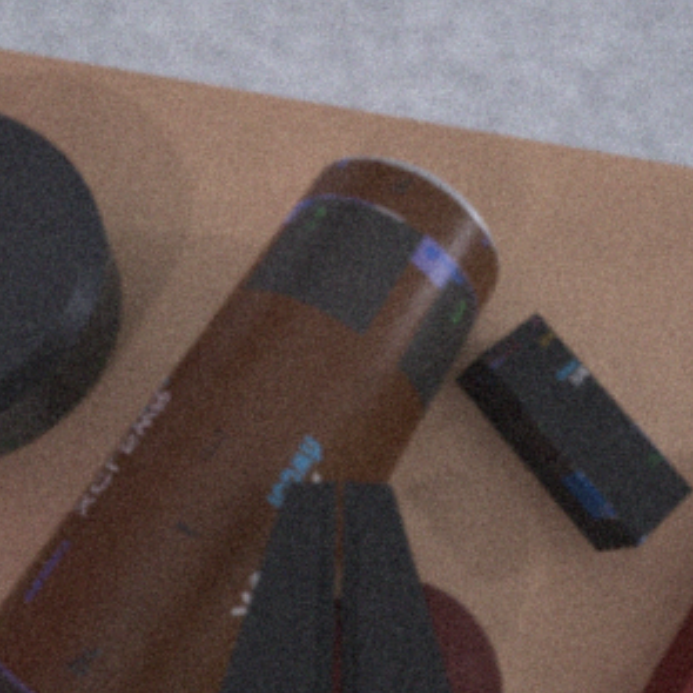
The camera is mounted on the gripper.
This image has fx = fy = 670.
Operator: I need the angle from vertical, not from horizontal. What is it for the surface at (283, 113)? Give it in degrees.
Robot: 90
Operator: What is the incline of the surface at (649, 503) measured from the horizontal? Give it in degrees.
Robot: 0
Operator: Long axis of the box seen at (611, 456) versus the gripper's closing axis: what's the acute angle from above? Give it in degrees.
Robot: 51
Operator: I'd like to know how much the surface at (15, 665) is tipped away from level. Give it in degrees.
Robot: 32
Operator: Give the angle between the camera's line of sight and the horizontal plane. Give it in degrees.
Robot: 67
